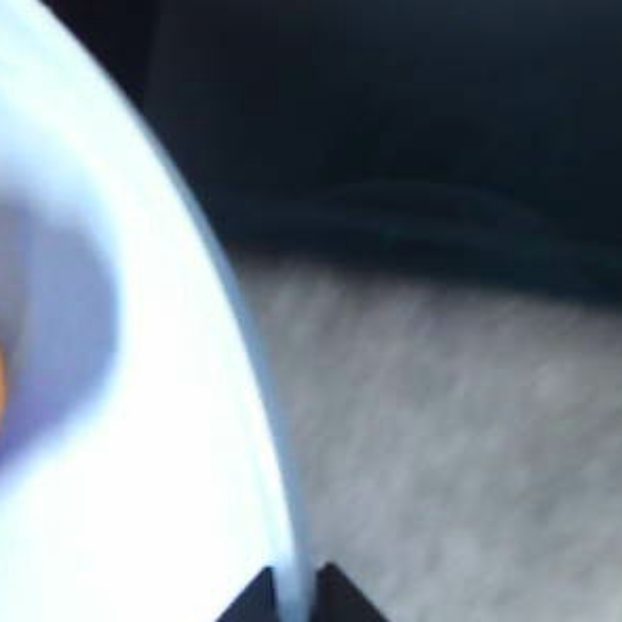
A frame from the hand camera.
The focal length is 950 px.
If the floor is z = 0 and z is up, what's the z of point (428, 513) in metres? 0.000 m
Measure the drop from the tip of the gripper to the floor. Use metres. 0.093 m
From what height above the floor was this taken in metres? 0.198 m
